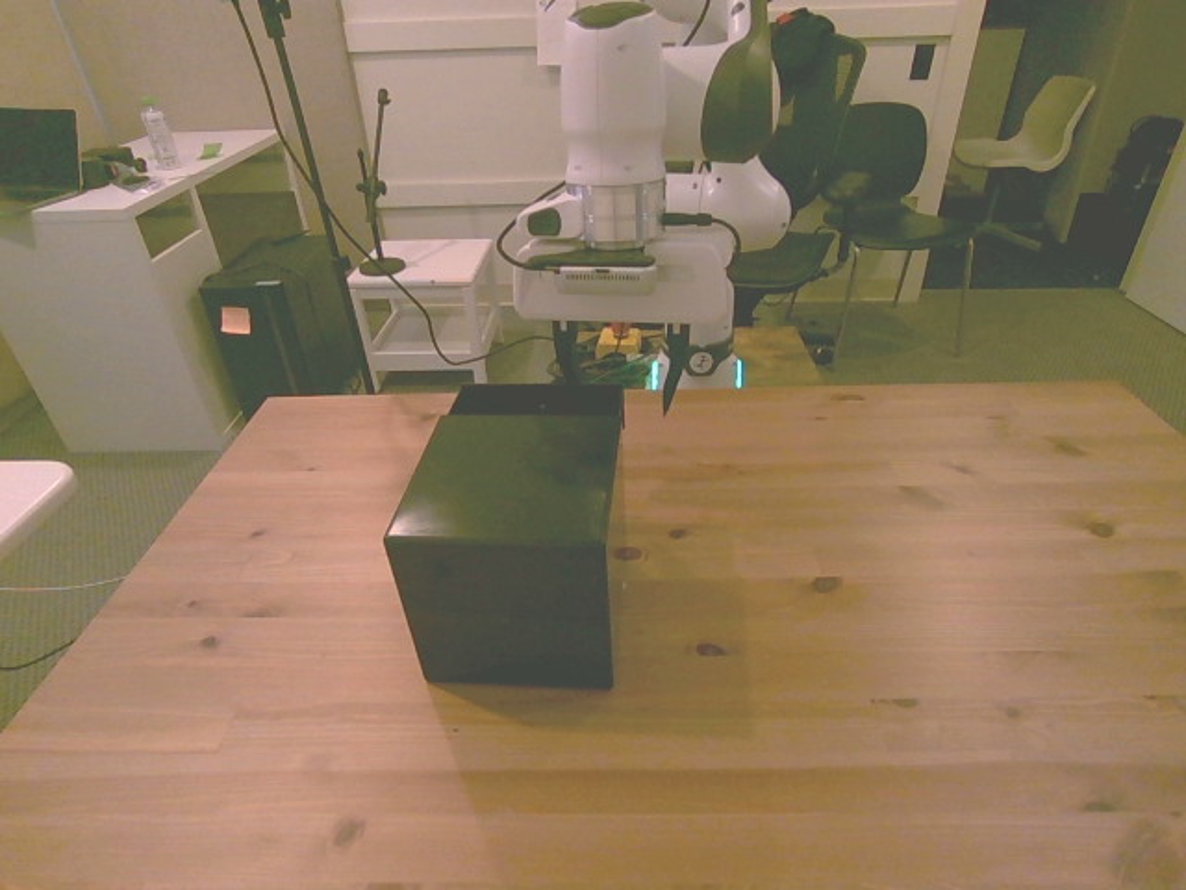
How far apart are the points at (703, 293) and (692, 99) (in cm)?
16.3
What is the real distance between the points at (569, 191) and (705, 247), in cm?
12.4
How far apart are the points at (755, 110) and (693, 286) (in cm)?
15.2
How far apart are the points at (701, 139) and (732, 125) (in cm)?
3.1
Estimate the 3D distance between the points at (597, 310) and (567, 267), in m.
0.05
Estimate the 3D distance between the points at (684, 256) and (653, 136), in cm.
10.0
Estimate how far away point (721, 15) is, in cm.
72.3
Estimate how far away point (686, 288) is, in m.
0.64
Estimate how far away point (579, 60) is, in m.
0.55
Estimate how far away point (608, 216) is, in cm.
59.7
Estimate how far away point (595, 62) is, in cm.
54.8
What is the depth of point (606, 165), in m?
0.58
